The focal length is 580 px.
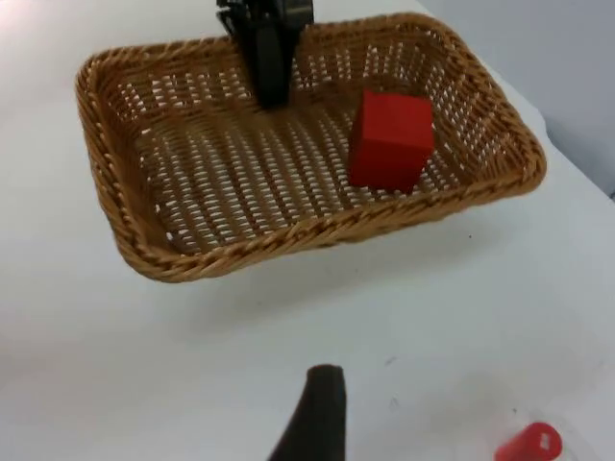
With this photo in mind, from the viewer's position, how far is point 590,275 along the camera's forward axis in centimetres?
62.4

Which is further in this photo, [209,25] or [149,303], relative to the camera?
[209,25]

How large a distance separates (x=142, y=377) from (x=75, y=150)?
0.877ft

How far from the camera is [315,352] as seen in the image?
1.701 feet

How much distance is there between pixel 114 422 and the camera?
0.457 metres

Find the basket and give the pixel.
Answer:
(289,241)

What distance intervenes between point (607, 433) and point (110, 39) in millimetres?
687

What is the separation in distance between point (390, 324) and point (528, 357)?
0.132m

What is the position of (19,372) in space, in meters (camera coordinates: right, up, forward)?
(-0.227, -0.099, 0.469)

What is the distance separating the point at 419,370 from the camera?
0.525m

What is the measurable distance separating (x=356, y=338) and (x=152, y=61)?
0.966ft

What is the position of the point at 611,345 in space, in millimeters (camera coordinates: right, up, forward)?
(296, -95, 575)

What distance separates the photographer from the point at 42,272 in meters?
0.524

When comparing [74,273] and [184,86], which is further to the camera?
[74,273]

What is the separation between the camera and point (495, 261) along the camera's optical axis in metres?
0.614

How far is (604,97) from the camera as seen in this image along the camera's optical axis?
69.1 centimetres

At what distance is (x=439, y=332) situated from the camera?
55.1cm
